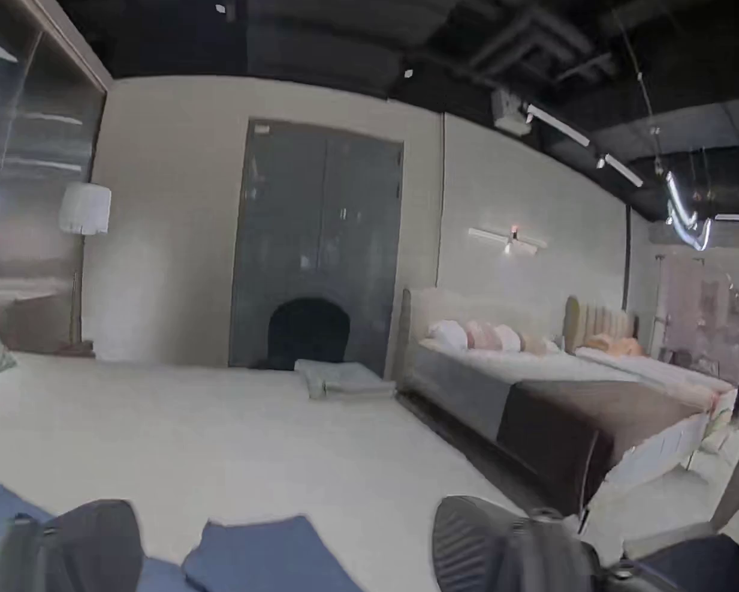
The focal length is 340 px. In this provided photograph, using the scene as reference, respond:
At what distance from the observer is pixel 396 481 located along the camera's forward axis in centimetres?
59.8

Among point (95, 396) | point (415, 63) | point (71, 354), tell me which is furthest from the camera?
point (415, 63)

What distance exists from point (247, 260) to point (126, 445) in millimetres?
2340

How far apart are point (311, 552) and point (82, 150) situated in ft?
10.480

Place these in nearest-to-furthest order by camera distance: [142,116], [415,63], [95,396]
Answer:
[95,396] → [142,116] → [415,63]

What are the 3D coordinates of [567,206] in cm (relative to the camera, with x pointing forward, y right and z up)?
(393.3, 258.1, 119.3)

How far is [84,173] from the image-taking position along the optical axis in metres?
2.082

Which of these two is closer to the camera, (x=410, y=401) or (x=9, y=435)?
(x=9, y=435)

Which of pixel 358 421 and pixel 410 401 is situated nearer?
pixel 358 421

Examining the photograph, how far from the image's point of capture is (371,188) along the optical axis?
10.032ft

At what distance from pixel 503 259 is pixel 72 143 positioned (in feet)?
13.593

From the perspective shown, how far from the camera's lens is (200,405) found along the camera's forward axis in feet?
2.644

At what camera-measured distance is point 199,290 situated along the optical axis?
2.567 m

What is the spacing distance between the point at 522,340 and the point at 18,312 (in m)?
3.956

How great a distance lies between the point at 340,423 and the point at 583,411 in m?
1.134

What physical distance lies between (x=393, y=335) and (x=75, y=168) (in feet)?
10.375

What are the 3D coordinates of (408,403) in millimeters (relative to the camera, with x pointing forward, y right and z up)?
(2774, 348, -884)

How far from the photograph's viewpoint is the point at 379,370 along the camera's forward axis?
317.0cm

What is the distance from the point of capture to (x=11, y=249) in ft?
4.015

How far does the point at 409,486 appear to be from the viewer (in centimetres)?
59.0

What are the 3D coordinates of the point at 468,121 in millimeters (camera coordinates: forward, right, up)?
(3419, 1154, 1905)

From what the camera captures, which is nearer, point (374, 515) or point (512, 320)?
point (374, 515)

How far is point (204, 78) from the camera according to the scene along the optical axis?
2.502m
